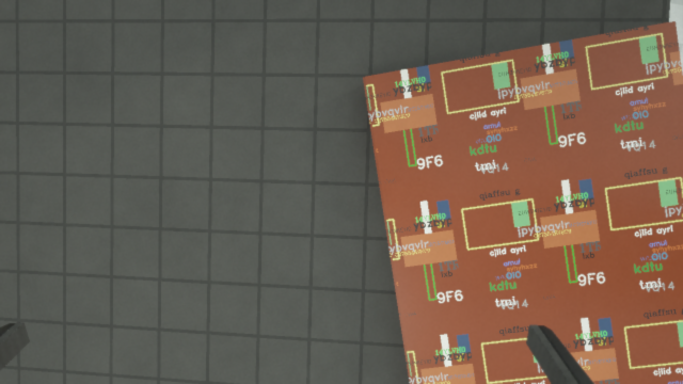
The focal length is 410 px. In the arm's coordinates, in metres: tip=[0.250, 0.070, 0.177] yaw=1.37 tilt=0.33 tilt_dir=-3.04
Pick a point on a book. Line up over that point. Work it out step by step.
Book: at (537, 208)
Going straight down, the gripper lands at: (342, 232)
Error right in the picture ≈ 0.087 m
Error up in the picture ≈ 0.015 m
Picture right, in the arm's axes = (cos(yaw), sin(yaw)) = (cos(1.37), sin(1.37)) = (0.199, 0.980)
Picture up, in the arm's axes = (-sin(yaw), cos(yaw)) = (-0.980, 0.199)
Move = error right × picture right + error up × picture up = 0.087 × (0.199, 0.980) + 0.015 × (-0.980, 0.199) = (0.003, 0.088) m
Goal = tip + move = (0.250, 0.070) + (0.003, 0.088) = (0.253, 0.158) m
Length of the move = √(0.003² + 0.088²) = 0.088 m
Lined up already (within 0.02 m)? 0.088 ≥ 0.02, so no
